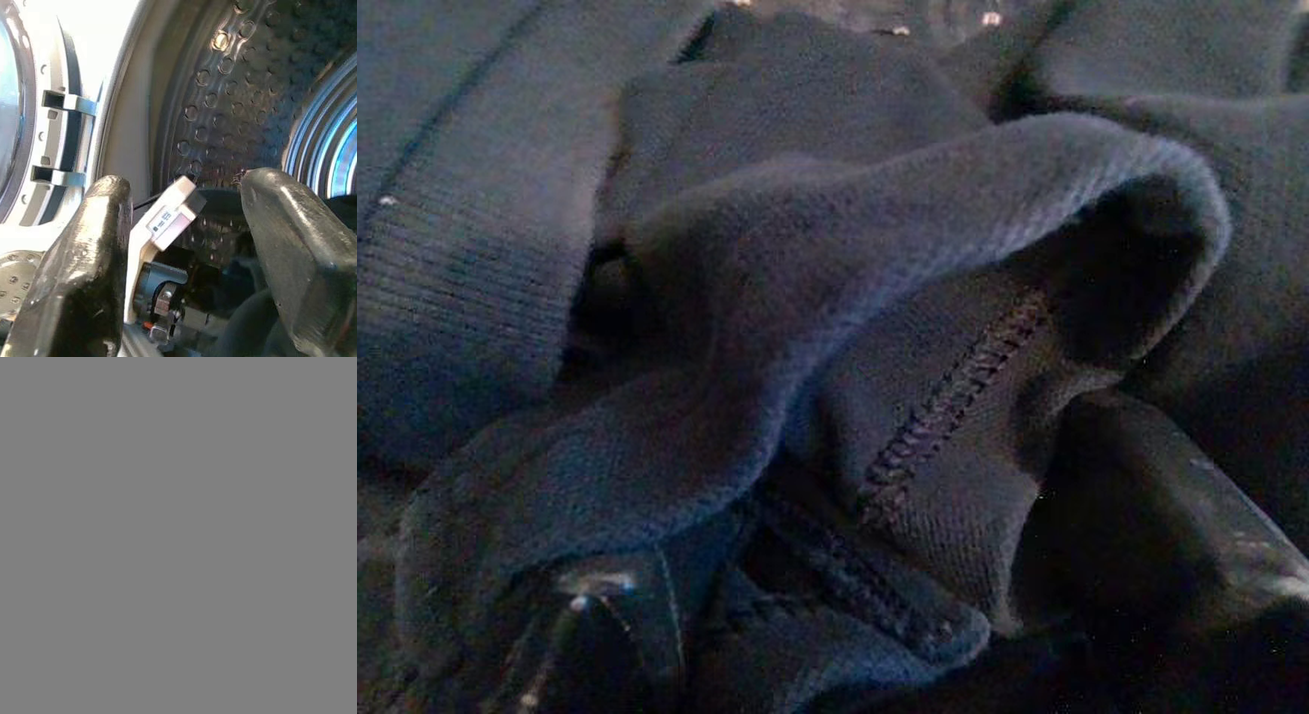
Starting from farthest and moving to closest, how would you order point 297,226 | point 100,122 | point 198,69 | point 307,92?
point 307,92 > point 198,69 > point 100,122 > point 297,226

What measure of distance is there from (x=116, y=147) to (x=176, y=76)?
5.02 inches

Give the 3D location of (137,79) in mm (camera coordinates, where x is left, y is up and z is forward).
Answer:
(41, 97, 293)

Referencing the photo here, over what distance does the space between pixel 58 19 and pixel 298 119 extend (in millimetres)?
487

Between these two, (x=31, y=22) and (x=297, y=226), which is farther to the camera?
(x=31, y=22)

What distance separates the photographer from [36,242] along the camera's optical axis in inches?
8.68

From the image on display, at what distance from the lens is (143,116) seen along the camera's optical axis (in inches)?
12.49

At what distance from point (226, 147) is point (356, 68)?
10.75 inches

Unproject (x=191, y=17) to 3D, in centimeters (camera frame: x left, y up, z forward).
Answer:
(-1.3, 17.2, 32.3)

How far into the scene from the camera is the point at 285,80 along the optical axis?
55.7cm

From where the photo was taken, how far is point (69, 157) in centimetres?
30.1

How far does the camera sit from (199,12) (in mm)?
333

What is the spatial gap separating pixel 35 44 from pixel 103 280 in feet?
1.06

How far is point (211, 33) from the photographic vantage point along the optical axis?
389 mm

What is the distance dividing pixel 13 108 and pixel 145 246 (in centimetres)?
22.2

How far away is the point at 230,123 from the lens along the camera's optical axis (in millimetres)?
525

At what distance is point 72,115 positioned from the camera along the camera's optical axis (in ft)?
0.97

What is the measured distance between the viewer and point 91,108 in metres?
0.29

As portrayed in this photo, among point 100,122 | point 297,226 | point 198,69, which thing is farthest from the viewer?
point 198,69

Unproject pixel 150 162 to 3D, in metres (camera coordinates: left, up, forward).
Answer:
(0.032, 0.018, 0.341)

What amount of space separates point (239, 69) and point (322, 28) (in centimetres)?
15.1

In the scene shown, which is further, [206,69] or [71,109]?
[206,69]

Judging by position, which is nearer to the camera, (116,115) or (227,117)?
(116,115)
